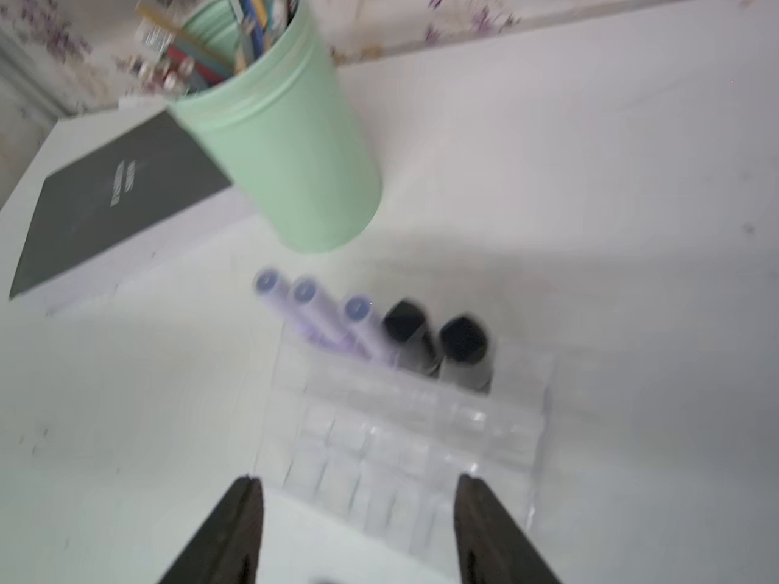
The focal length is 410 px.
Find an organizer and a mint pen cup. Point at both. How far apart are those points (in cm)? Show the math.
Organizer: at (373, 437), depth ~ 26.1 cm
Mint pen cup: at (271, 122), depth ~ 24.1 cm
Difference across the image ~ 19.0 cm
Depth difference = 26.1 - 24.1 = 2.0 cm
Total distance = sqrt(difference across the image**2 + depth difference**2) = sqrt(19.0**2 + 2.0**2) = 19.1 cm
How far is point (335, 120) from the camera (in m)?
0.28
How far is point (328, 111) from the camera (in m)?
0.27
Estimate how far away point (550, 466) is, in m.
0.22
